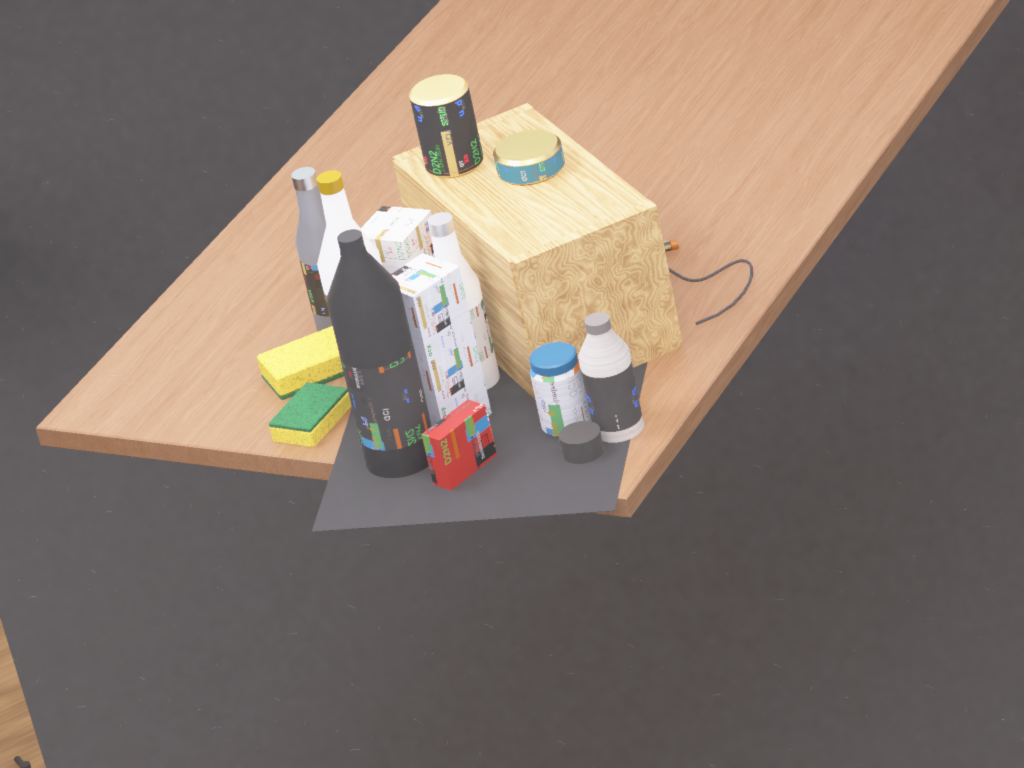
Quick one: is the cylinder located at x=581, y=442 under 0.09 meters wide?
yes
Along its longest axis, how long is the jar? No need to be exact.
~0.1 meters
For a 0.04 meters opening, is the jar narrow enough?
no
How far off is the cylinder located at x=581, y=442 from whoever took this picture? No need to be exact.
~4.8 meters
